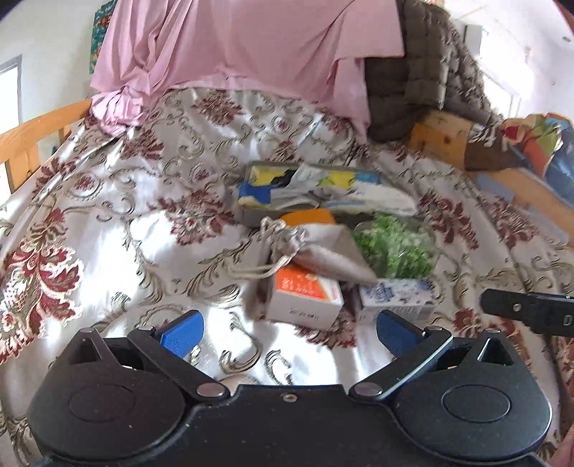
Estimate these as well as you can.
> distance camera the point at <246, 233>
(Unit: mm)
451 millimetres
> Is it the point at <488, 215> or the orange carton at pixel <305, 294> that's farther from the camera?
the point at <488, 215>
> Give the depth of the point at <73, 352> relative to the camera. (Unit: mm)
64 millimetres
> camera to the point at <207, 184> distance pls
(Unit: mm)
548 millimetres
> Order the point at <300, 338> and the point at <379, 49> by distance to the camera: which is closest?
the point at <300, 338>
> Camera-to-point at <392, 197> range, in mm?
472 millimetres
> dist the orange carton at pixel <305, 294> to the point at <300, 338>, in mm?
48 millimetres
